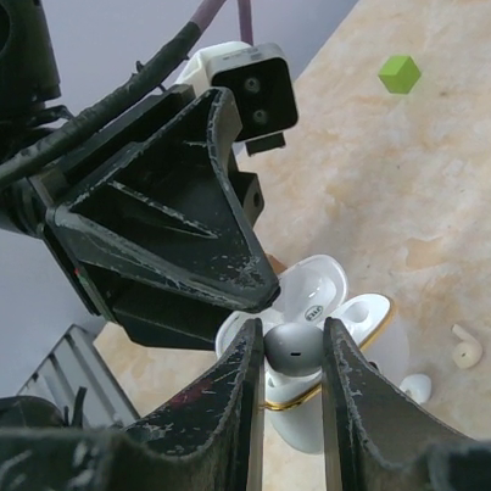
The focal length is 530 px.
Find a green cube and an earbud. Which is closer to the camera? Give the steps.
Green cube: at (400, 72), depth ≈ 49.4 cm
Earbud: at (291, 338), depth ≈ 14.2 cm
Compare the depths: 14.2 < 49.4
Closer to the camera: earbud
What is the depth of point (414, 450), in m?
0.07
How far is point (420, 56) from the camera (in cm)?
52.5
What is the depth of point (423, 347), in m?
0.34
